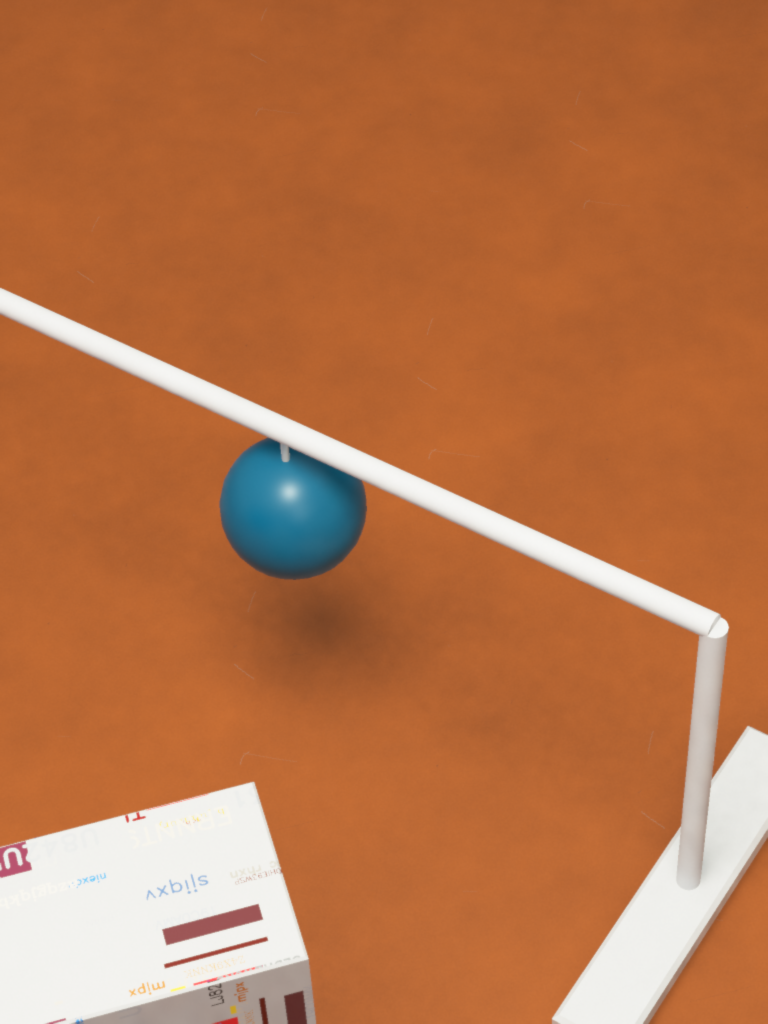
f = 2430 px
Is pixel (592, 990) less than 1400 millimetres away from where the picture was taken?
yes
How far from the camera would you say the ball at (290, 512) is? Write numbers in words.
nine hundred nine millimetres
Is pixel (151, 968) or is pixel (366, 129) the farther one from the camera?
pixel (366, 129)
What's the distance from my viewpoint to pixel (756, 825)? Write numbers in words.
nine hundred seventy millimetres
